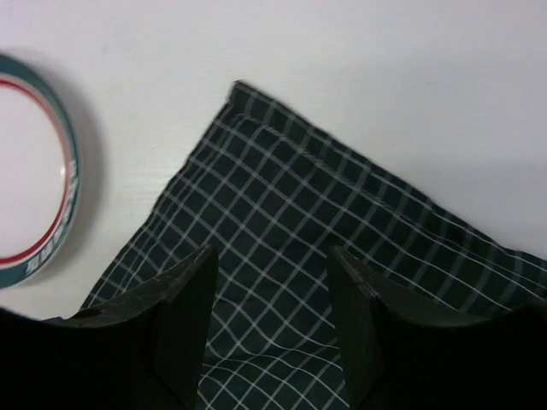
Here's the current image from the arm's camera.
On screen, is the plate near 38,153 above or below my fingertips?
Above

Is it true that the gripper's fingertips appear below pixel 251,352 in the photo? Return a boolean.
False

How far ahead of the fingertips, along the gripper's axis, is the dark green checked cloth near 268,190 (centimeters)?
8.4cm

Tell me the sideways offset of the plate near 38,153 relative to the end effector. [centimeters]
20.0cm to the left

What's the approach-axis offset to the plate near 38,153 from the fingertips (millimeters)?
137mm

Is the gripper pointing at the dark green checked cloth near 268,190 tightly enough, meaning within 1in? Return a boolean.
False

